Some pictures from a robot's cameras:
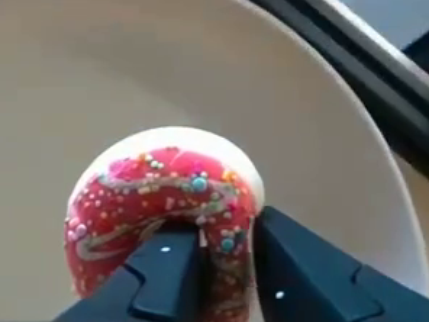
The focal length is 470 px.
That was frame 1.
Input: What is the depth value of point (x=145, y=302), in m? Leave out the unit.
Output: 0.063
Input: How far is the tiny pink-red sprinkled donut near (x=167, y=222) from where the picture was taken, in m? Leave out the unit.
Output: 0.093
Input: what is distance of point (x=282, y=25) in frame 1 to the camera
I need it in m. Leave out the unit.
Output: 0.157
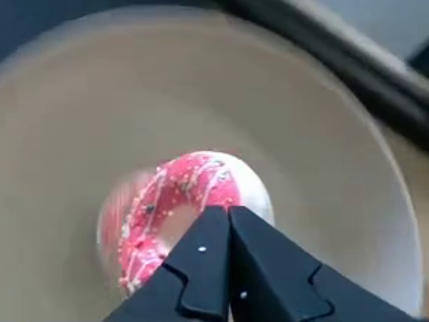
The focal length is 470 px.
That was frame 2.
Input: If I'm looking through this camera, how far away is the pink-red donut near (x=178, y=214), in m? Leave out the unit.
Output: 0.134
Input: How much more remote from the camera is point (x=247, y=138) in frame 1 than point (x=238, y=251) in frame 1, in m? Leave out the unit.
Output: 0.071
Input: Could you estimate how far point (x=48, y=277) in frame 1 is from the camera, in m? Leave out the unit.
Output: 0.145
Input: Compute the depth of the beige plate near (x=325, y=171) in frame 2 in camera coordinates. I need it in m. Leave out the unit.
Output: 0.225
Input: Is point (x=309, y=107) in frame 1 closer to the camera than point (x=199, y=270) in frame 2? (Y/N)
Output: N
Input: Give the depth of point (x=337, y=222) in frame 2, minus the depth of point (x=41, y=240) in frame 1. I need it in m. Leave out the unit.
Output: 0.073
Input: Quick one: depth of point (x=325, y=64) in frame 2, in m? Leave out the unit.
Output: 0.246
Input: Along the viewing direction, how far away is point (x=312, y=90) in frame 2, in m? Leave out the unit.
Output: 0.224
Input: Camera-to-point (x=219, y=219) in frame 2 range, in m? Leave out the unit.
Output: 0.097
